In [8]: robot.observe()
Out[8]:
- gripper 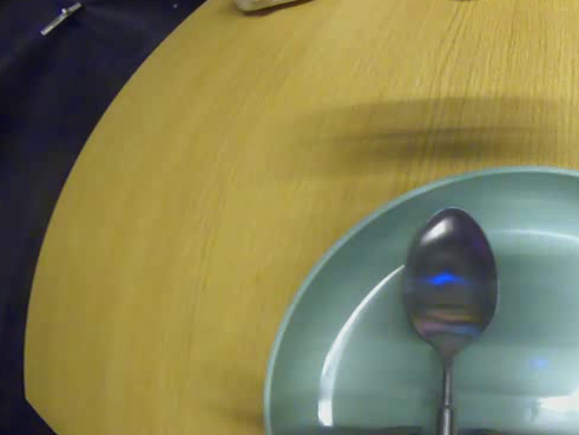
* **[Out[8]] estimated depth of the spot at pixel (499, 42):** 21 cm
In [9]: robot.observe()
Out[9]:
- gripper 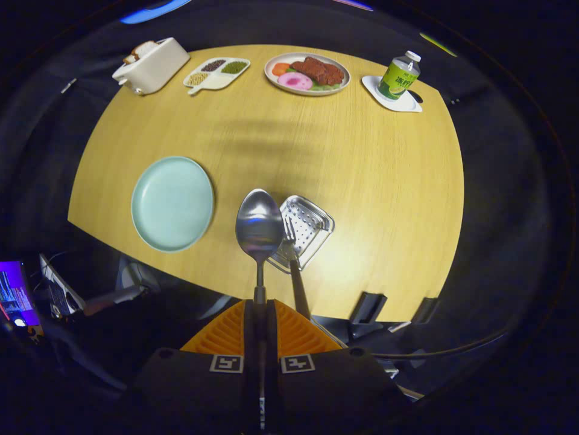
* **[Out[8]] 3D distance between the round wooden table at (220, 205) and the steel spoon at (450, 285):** 17 cm
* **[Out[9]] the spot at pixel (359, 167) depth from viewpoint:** 34 cm
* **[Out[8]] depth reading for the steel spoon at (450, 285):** 13 cm
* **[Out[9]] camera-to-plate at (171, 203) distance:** 36 cm
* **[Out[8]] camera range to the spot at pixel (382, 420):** 13 cm
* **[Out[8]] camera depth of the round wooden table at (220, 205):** 26 cm
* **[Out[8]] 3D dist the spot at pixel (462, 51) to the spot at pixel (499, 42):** 3 cm
